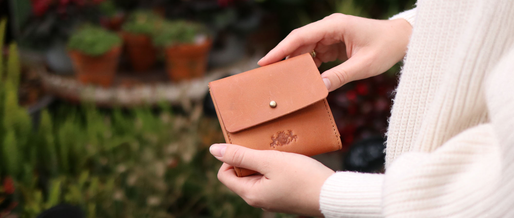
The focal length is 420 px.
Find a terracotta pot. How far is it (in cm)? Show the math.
Location: (96, 66)
Edges: (73, 67), (117, 66)
Apparent size = √((117 - 73)² + (67 - 66)²) = 44 px
Real size ≈ 9.6 cm
Depth = focal length × real size / apparent size = 420 × 9.6 / 44 = 91.6 cm
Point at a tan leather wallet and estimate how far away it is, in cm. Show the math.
Location: (276, 108)
Edges: (212, 99), (333, 118)
Apparent size = √((333 - 212)² + (118 - 99)²) = 122 px
Real size ≈ 12.5 cm
Depth = focal length × real size / apparent size = 420 × 12.5 / 122 = 43.0 cm
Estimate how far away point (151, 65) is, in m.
1.100
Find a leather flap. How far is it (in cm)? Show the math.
Location: (265, 89)
Edges: (217, 107), (319, 76)
Apparent size = √((319 - 217)² + (107 - 76)²) = 107 px
Real size ≈ 11.0 cm
Depth = focal length × real size / apparent size = 420 × 11.0 / 107 = 43.2 cm
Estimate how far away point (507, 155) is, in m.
0.273
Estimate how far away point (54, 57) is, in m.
0.966
